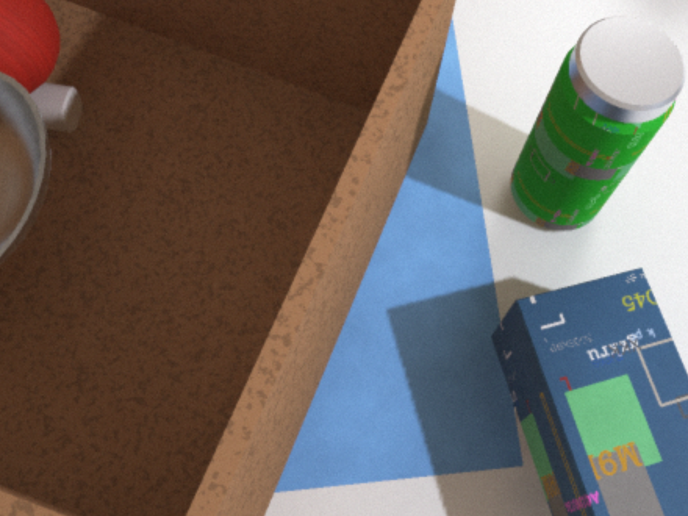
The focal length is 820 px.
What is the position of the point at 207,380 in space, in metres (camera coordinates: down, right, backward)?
(0.067, -0.074, -0.464)

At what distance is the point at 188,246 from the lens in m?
0.493

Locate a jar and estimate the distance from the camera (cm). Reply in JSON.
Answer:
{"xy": [596, 121], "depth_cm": 39.1}

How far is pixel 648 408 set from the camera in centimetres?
39.7

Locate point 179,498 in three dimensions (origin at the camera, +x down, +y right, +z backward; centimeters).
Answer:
(12.3, -8.4, -44.1)

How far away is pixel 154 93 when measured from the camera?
0.532 metres

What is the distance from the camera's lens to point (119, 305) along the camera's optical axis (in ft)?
1.570

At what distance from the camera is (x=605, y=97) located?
376mm

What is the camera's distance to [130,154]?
0.515 metres

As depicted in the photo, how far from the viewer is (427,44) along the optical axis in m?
0.367

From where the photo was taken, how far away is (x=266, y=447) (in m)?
0.342
